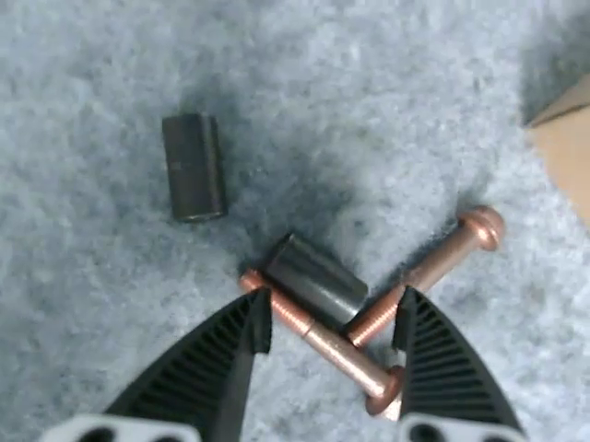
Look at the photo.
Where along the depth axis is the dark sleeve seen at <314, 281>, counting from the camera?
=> The dark sleeve seen at <314, 281> sits about 0.146 metres away.
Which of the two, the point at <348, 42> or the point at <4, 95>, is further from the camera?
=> The point at <348, 42>, I'd say.
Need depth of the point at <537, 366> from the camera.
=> It's 0.184 metres away.
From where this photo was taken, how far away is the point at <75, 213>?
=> 0.139 metres.
